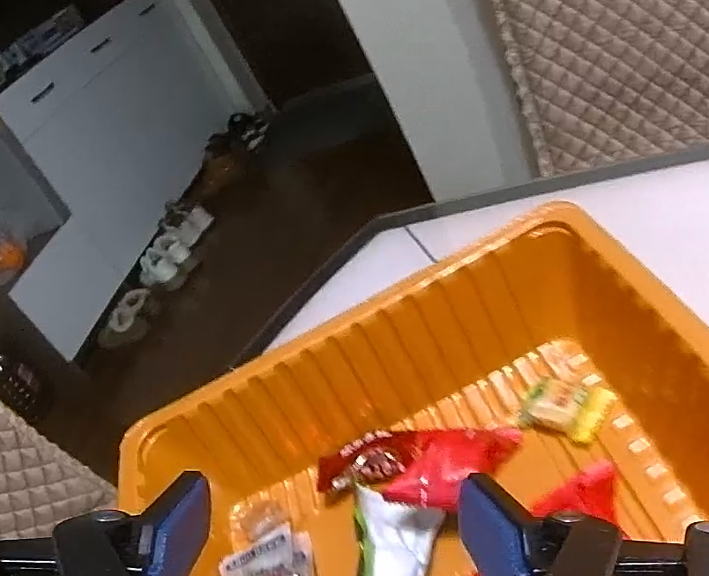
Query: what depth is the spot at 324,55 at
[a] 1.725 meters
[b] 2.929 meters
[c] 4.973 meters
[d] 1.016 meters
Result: b
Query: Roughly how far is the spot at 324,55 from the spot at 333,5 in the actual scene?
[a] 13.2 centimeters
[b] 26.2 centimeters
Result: b
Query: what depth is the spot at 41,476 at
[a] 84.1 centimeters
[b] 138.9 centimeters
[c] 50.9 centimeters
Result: a
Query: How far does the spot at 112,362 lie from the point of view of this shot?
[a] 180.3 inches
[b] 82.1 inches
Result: b
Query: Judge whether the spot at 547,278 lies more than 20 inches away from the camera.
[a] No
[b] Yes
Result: a
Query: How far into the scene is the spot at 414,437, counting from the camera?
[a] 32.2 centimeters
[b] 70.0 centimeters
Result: a
